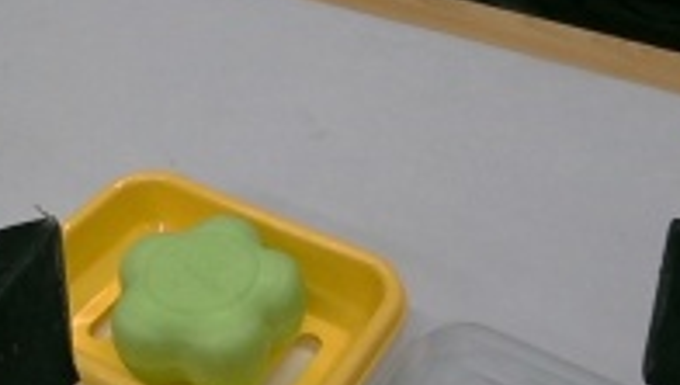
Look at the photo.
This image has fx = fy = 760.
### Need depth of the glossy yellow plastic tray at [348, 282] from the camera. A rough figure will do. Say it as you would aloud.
Two hundred seventy-one millimetres.

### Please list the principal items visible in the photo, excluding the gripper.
Green flower-shaped object, yellow dish, clear container

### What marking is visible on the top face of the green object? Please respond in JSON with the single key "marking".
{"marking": "faint circular outline"}

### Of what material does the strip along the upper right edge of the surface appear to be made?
The strip appears to be made of wood.

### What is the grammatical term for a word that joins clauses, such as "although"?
A conjunction

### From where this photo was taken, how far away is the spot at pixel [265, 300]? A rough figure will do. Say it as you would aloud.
Two hundred forty-two millimetres.

